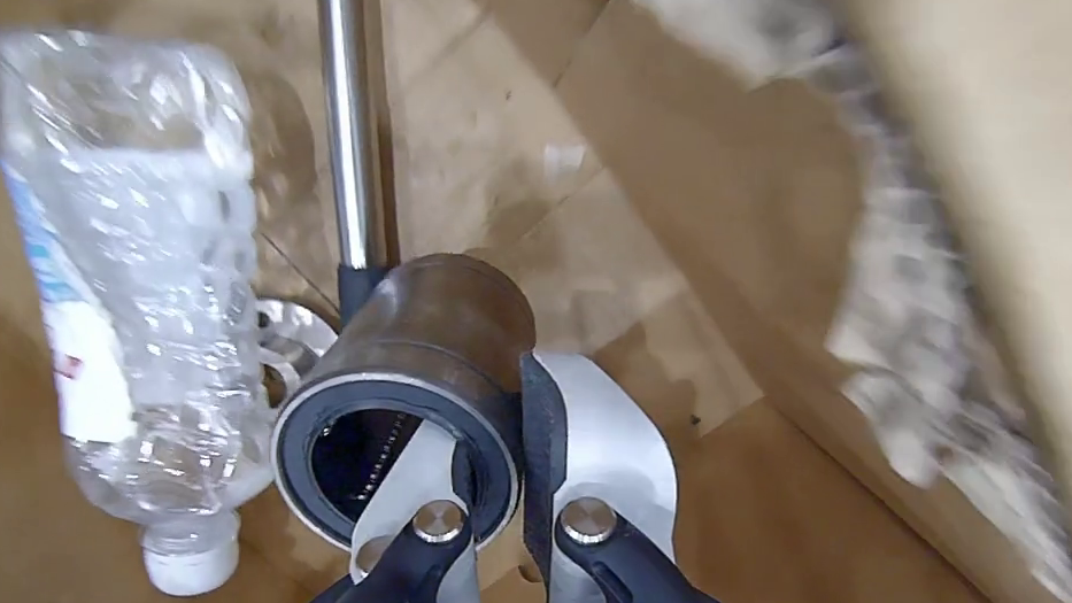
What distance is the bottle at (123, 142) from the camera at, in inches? 5in
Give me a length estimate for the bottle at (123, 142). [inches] 7in
